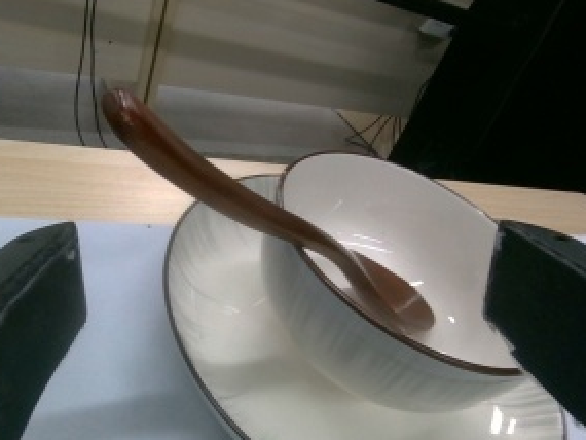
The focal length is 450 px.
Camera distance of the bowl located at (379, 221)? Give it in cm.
Approx. 22.2 centimeters.
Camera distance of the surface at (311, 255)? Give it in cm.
Approx. 15.5 centimeters.
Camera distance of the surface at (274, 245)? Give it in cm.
Approx. 15.8 centimeters.
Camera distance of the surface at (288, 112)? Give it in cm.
Approx. 201.9 centimeters.
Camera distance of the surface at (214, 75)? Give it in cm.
Approx. 139.7 centimeters.
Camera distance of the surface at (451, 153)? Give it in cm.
Approx. 149.2 centimeters.
